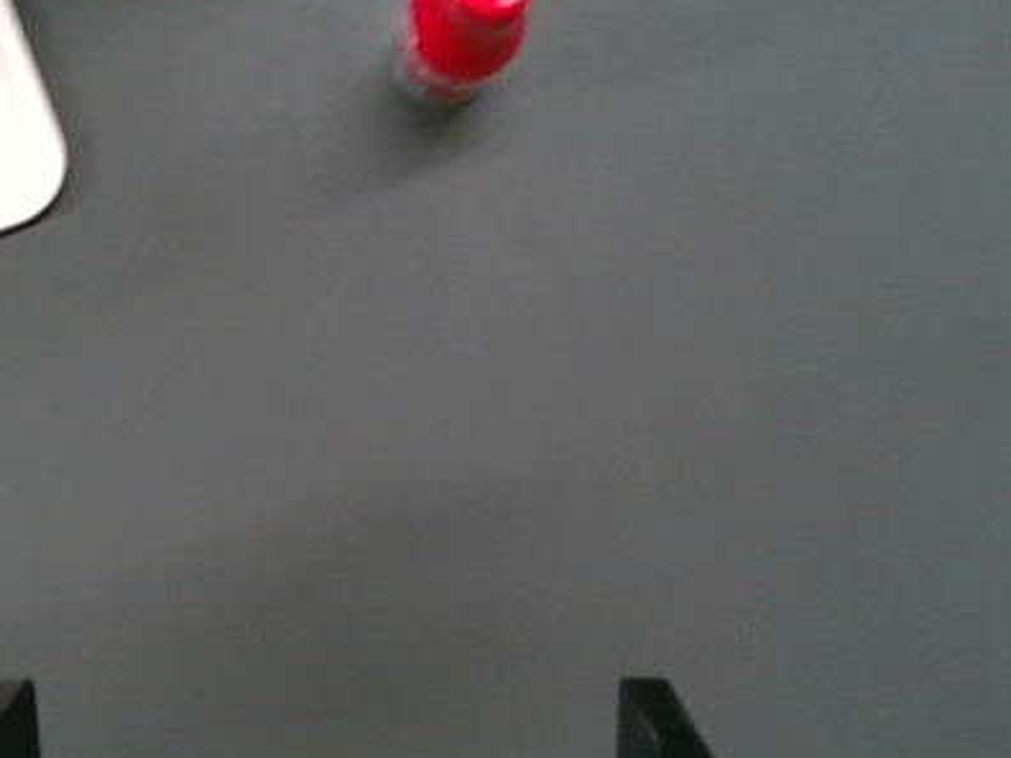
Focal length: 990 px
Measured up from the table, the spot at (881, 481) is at 0.000 m.
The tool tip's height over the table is 0.389 m.
